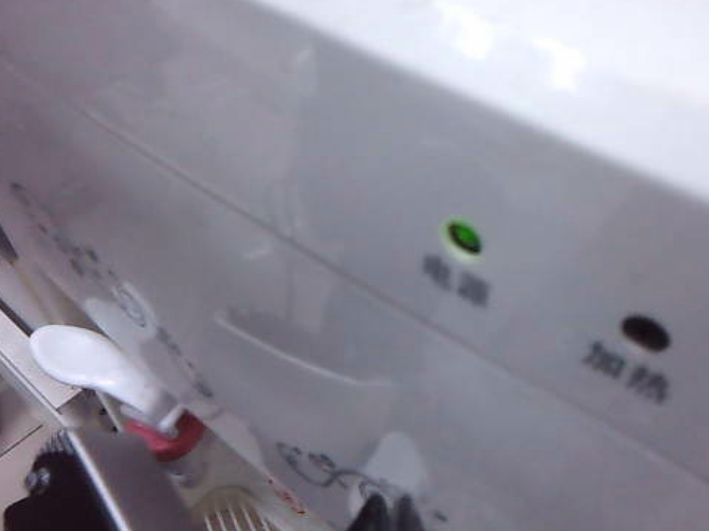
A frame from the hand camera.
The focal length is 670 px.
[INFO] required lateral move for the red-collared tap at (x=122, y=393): left
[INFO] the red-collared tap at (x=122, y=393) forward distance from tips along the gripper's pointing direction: 10.0 cm
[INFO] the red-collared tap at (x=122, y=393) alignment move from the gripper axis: 10.1 cm left; 8.1 cm down
